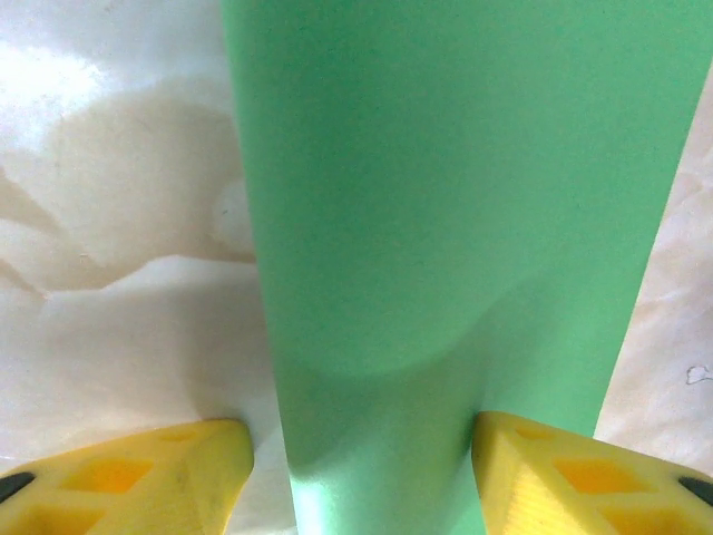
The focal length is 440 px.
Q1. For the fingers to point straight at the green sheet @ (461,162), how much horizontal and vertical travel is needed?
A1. 0.6 inches to the right / 2.3 inches up.

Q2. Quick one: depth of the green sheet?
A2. 2.6 inches.

